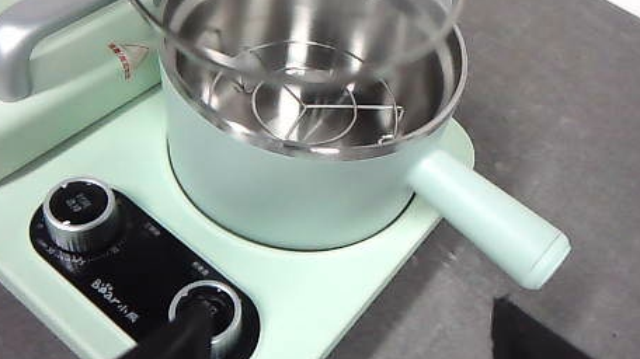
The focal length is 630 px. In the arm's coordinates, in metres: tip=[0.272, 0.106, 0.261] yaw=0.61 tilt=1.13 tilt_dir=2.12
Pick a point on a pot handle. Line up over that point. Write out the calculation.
Pot handle: at (525, 246)
Spot straight below the gripper: below the image
Error right in the image ~ 0.097 m
Error up in the image ~ 0.112 m
Image right, in the arm's axes = (cos(yaw), sin(yaw)) = (cos(0.61), sin(0.61)) = (0.820, 0.573)
Image up, in the arm's axes = (-sin(yaw), cos(yaw)) = (-0.573, 0.820)
Move = error right * image right + error up * image up = 0.097 * (0.820, 0.573) + 0.112 * (-0.573, 0.820) = (0.015, 0.147) m
Goal = tip + move = (0.272, 0.106) + (0.015, 0.147) = (0.287, 0.253) m
Distance to move = sqrt(0.015**2 + 0.147**2) = 0.148 m
Lined up before moving (within 0.02 m)? 0.148 >= 0.02, so no
